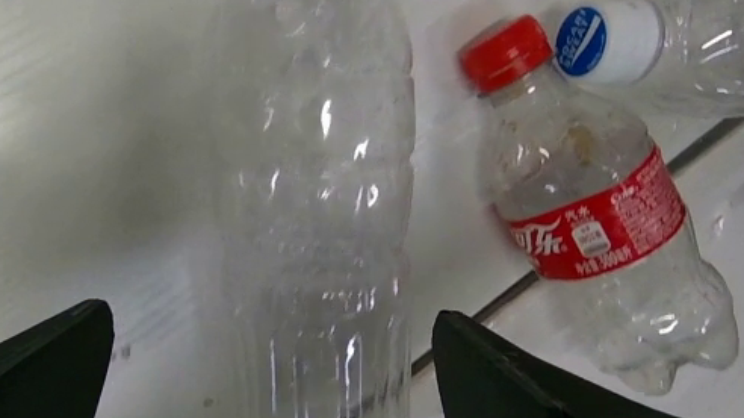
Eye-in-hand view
fingertip-to-red label distance: 135 mm
L/R of the bottle at (587, 200) w.r.t. gripper: Right
jaw tips to the bottle at (587, 200) forward along the gripper's pointing direction: 69 mm
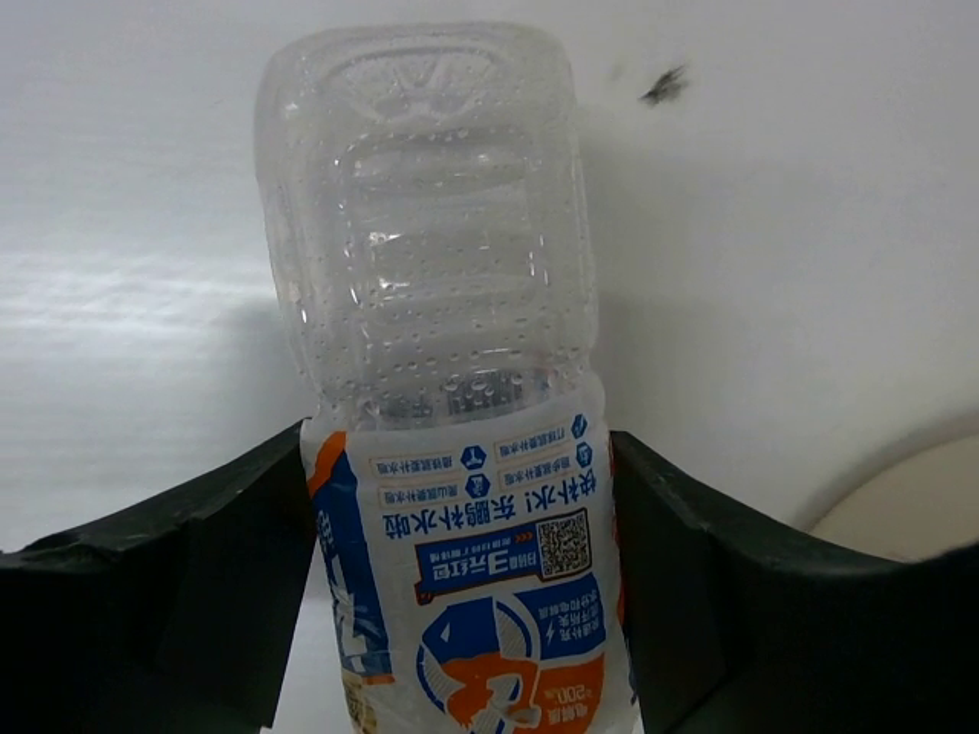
fingertip-to-bottle distance: 69 mm
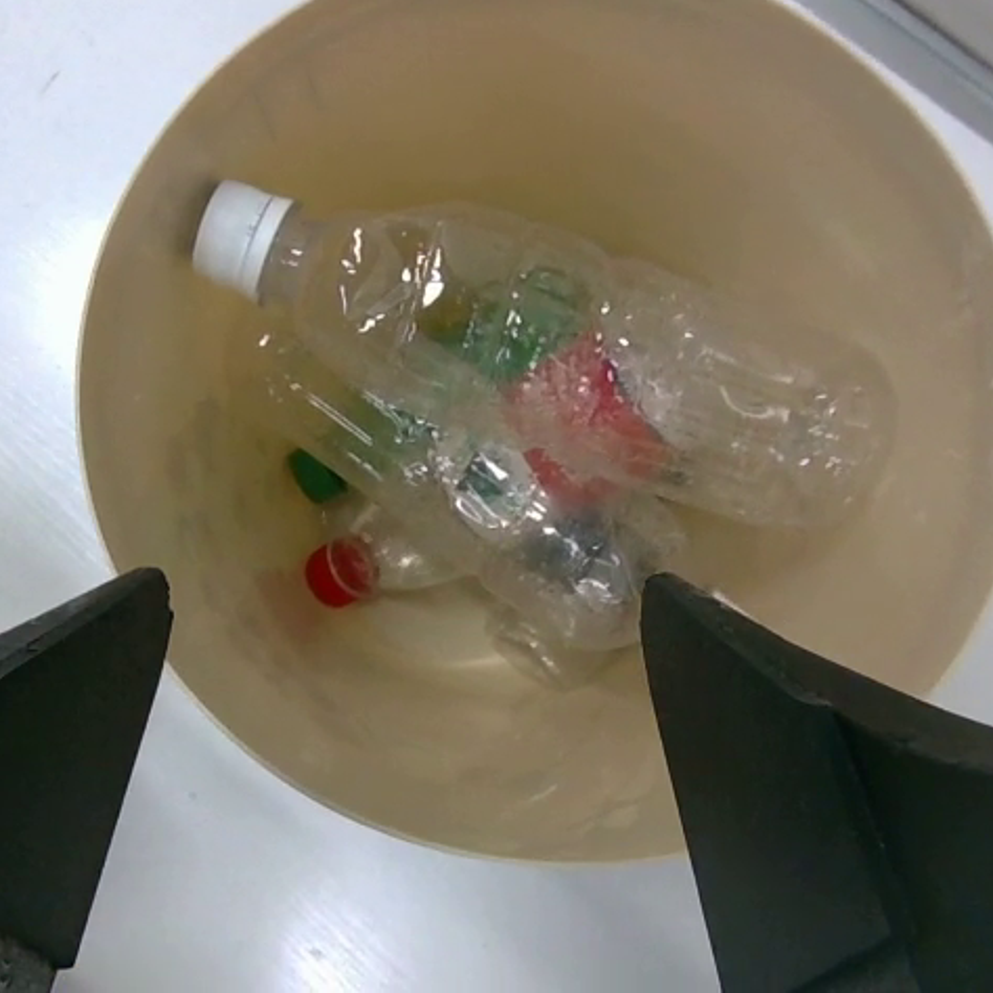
fingertip-to-white cap at (244, 216) distance: 131 mm
